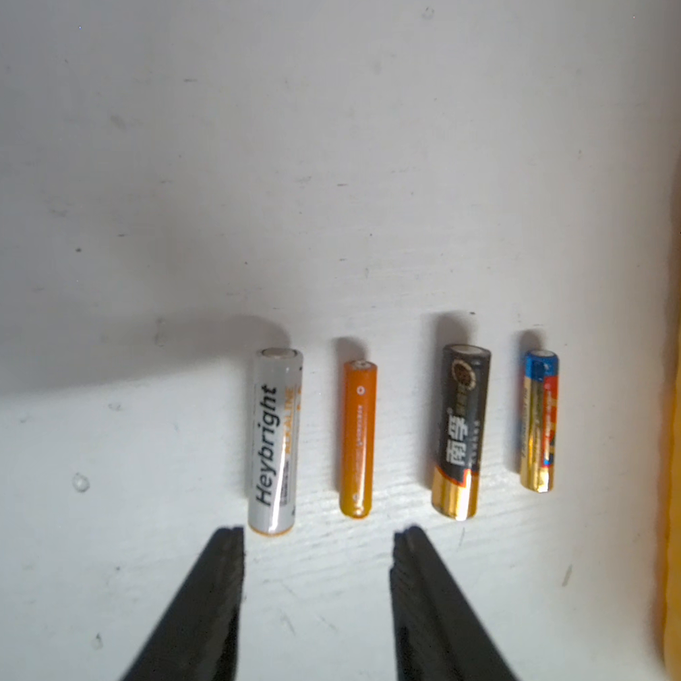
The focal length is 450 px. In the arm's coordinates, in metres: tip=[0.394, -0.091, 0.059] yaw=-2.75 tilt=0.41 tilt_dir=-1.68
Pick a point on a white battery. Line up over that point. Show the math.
White battery: pixel (276, 412)
Going straight down, the gripper lands at: (298, 466)
Offset right in the image ≈ -0.007 m
Offset up in the image ≈ 0.016 m
Image right, in the arm's axes = (cos(yaw), sin(yaw)) = (cos(-2.75), sin(-2.75)) = (-0.924, -0.382)
Image up, in the arm's axes = (-sin(yaw), cos(yaw)) = (0.382, -0.924)
Move = offset right · image right + offset up · image up = -0.007 · (-0.924, -0.382) + 0.016 · (0.382, -0.924) = (0.013, -0.012) m
Goal = tip + move = (0.394, -0.091) + (0.013, -0.012) = (0.407, -0.103) m
Distance to move = √(0.013² + (-0.012)²) = 0.018 m
Lined up before the move (within 0.02 m)? 0.018 < 0.02, so yes
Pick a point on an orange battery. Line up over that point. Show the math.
Orange battery: pixel (361, 371)
Going straight down, the gripper lands at: (298, 466)
Offset right in the image ≈ 0.018 m
Offset up in the image ≈ 0.024 m
Image right, in the arm's axes = (cos(yaw), sin(yaw)) = (cos(-2.75), sin(-2.75)) = (-0.924, -0.382)
Image up, in the arm's axes = (-sin(yaw), cos(yaw)) = (0.382, -0.924)
Move = offset right · image right + offset up · image up = 0.018 · (-0.924, -0.382) + 0.024 · (0.382, -0.924) = (-0.007, -0.029) m
Goal = tip + move = (0.394, -0.091) + (-0.007, -0.029) = (0.387, -0.120) m
Distance to move = √((-0.007)² + (-0.029)²) = 0.030 m
Lined up before the move (within 0.02 m)? 0.030 ≥ 0.02, so no
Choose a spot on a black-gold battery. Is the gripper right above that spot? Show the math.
Black-gold battery: pixel (464, 379)
Going straight down, the gripper lands at: (298, 466)
Offset right in the image ≈ 0.049 m
Offset up in the image ≈ 0.021 m
Image right, in the arm's axes = (cos(yaw), sin(yaw)) = (cos(-2.75), sin(-2.75)) = (-0.924, -0.382)
Image up, in the arm's axes = (-sin(yaw), cos(yaw)) = (0.382, -0.924)
Move = offset right · image right + offset up · image up = 0.049 · (-0.924, -0.382) + 0.021 · (0.382, -0.924) = (-0.037, -0.038) m
Goal = tip + move = (0.394, -0.091) + (-0.037, -0.038) = (0.357, -0.129) m
Distance to move = √((-0.037)² + (-0.038)²) = 0.053 m
Lined up (within 0.02 m)? 0.053 ≥ 0.02, so no
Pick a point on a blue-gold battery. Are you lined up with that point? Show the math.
Blue-gold battery: pixel (541, 362)
Going straight down, the gripper lands at: (298, 466)
Offset right in the image ≈ 0.076 m
Offset up in the image ≈ 0.023 m
Image right, in the arm's axes = (cos(yaw), sin(yaw)) = (cos(-2.75), sin(-2.75)) = (-0.924, -0.382)
Image up, in the arm's axes = (-sin(yaw), cos(yaw)) = (0.382, -0.924)
Move = offset right · image right + offset up · image up = 0.076 · (-0.924, -0.382) + 0.023 · (0.382, -0.924) = (-0.061, -0.050) m
Goal = tip + move = (0.394, -0.091) + (-0.061, -0.050) = (0.333, -0.141) m
Distance to move = √((-0.061)² + (-0.050)²) = 0.079 m
Lined up (within 0.02 m)? 0.079 ≥ 0.02, so no
